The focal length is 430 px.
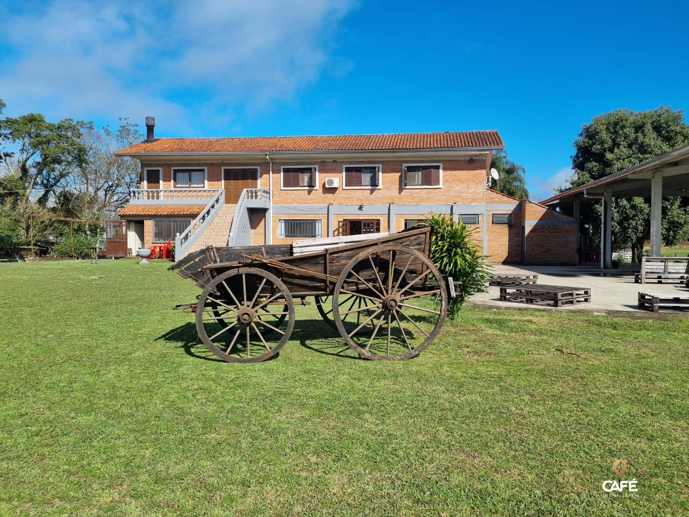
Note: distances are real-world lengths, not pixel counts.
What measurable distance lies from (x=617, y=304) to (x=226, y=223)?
56.7 ft

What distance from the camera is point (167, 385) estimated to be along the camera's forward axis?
403 cm

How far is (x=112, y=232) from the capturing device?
84.9 feet

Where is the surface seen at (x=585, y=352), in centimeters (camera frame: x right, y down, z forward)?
(292, 114, 524)

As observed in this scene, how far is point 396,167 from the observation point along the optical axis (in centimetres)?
2291

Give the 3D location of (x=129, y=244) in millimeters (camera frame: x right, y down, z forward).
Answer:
(-12330, -779, 24891)

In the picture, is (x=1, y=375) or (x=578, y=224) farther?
(x=578, y=224)

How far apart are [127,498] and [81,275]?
1484 cm

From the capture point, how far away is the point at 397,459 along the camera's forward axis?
105 inches

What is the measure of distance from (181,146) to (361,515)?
26944mm

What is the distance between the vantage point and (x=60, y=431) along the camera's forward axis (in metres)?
3.06

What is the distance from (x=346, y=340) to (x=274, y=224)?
19759mm

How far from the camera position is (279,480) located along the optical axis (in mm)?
2449

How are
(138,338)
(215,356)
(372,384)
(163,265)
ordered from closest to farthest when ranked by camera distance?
(372,384) → (215,356) → (138,338) → (163,265)

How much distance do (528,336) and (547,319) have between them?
1385 millimetres

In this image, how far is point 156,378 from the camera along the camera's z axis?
4246 mm

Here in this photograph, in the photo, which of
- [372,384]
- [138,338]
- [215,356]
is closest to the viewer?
[372,384]

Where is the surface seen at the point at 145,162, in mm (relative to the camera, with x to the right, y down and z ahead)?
(-11515, -5552, 25109)

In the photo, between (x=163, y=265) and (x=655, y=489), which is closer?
(x=655, y=489)

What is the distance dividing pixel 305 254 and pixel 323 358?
47.4 inches

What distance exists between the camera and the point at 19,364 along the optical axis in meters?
4.64

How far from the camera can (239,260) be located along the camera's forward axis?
517 cm
